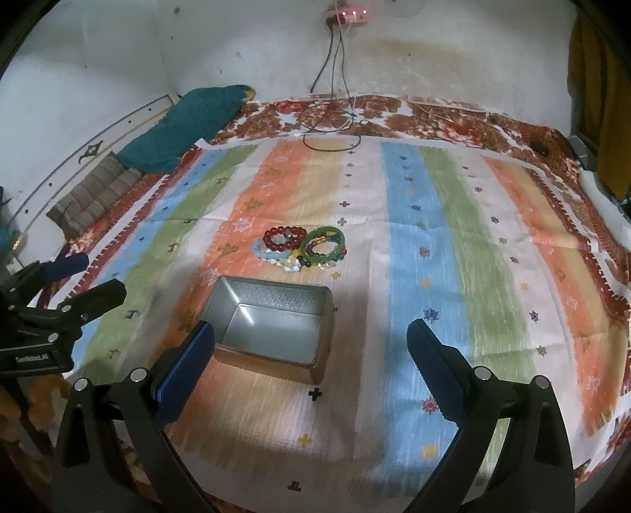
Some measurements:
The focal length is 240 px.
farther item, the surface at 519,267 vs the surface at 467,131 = surface at 467,131
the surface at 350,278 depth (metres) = 0.344
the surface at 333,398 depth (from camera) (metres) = 0.233
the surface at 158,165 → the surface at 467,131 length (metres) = 1.128
